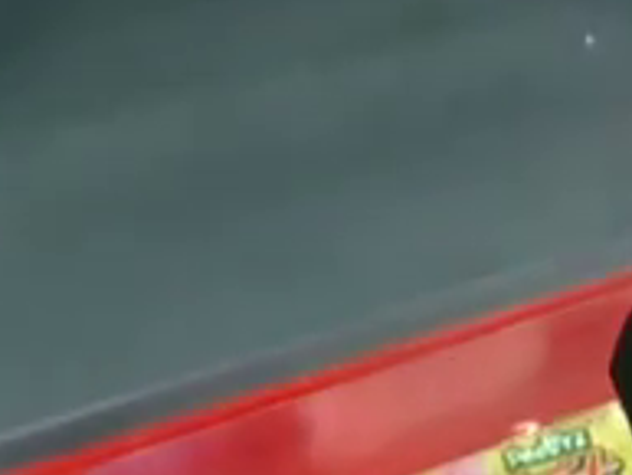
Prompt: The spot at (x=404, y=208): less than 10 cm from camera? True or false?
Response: False

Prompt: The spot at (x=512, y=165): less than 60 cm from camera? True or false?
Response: True

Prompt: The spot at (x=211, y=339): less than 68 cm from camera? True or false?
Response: True

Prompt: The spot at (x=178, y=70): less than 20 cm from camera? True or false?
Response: False

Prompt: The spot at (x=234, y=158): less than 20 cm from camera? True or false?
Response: False

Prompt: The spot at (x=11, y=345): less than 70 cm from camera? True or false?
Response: True

